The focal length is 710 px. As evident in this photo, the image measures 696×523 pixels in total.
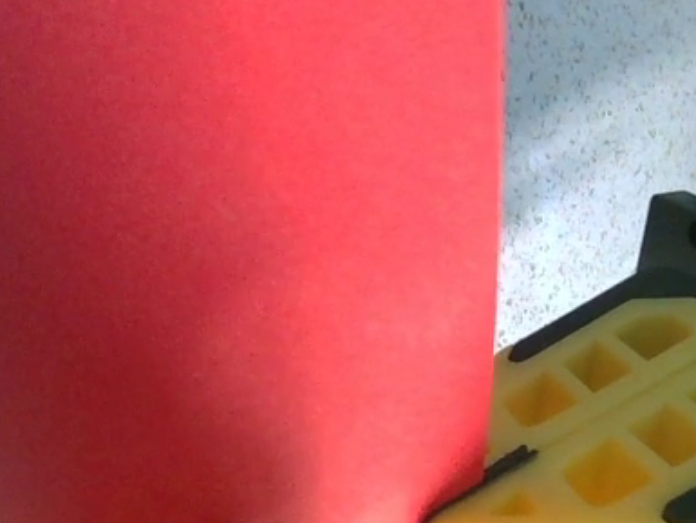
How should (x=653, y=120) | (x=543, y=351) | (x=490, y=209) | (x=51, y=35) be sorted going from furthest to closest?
(x=653, y=120) → (x=543, y=351) → (x=490, y=209) → (x=51, y=35)

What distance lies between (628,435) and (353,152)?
62 mm

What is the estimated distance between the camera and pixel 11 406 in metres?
0.085

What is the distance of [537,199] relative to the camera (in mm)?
253

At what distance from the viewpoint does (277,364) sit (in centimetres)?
8.7

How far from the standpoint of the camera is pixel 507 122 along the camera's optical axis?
231mm

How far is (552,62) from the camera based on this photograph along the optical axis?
0.251 metres

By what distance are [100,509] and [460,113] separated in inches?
2.67

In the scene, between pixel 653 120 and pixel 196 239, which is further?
pixel 653 120

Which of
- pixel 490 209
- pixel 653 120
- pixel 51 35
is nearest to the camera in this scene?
pixel 51 35

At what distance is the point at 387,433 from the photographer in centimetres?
9.6

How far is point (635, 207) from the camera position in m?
0.326

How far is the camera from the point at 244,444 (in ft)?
0.293

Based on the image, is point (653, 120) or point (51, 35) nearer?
point (51, 35)

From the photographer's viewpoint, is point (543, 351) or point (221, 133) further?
point (543, 351)

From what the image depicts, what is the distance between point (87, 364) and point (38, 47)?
0.035 metres

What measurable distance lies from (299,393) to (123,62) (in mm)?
44

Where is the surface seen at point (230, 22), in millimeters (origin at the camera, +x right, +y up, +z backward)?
(-12, 24, -74)

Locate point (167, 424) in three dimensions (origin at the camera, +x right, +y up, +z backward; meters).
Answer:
(-0.023, -0.020, -0.086)

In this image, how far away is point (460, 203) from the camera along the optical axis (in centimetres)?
9.1

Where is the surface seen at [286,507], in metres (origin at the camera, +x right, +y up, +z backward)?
(-0.008, -0.034, -0.094)

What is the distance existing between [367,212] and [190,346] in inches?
1.05

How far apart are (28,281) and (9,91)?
0.067ft
